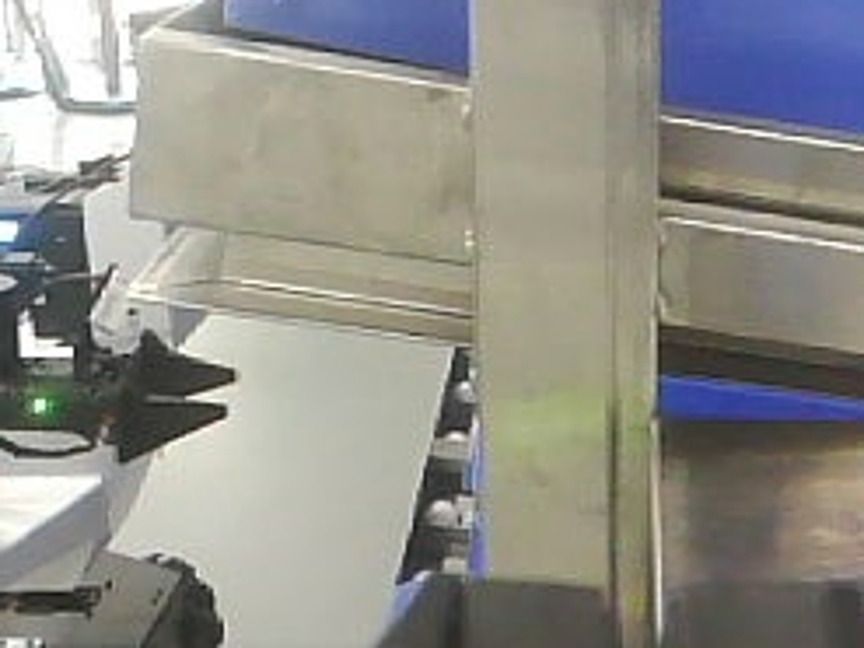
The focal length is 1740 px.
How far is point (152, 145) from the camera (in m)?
0.626
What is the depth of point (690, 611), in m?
0.104
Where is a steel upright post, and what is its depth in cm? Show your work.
Pixel: (564, 54)
Edges: (470, 119), (655, 119)
Span in pixels = 655 − 470 = 185 px
True span ≈ 6.1 cm
Distance from the camera = focal length × true span / span in pixels = 1740 × 6.1 / 185 = 57.4 cm
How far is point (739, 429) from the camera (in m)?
0.626
